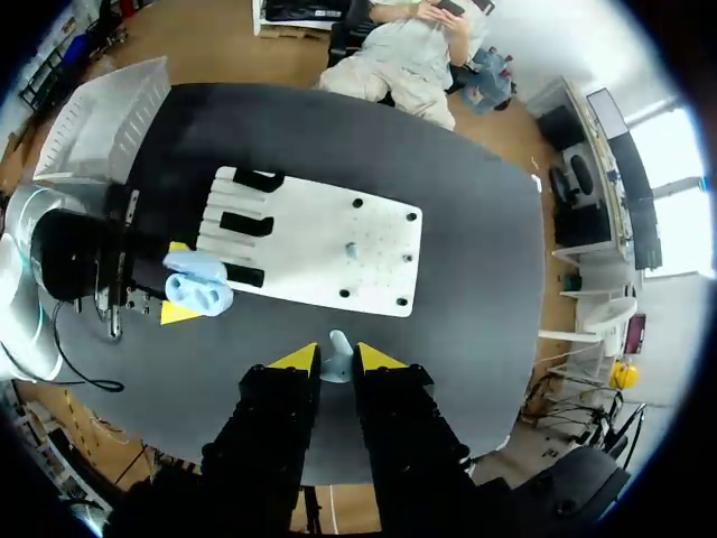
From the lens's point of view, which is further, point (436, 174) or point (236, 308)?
point (436, 174)

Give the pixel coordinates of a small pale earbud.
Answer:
(338, 359)

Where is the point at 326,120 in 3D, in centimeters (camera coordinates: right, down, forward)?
(-3.0, -22.0, 32.4)

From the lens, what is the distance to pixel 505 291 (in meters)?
0.369

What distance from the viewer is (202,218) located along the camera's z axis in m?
0.273

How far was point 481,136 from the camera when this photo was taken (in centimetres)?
133.8

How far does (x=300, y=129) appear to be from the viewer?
0.313m

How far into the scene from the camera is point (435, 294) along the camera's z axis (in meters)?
0.332

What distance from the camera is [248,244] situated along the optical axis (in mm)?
278

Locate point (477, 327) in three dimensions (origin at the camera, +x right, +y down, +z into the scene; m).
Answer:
(0.224, 0.113, 0.347)

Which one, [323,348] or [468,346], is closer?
[323,348]

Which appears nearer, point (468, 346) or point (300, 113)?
point (300, 113)

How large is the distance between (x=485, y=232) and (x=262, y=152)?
38.6cm

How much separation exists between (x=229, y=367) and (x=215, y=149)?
30.7cm

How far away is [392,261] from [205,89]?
1.454 ft

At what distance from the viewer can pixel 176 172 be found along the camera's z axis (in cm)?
26.8

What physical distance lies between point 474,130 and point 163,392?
198.2 cm

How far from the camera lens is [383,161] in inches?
13.18
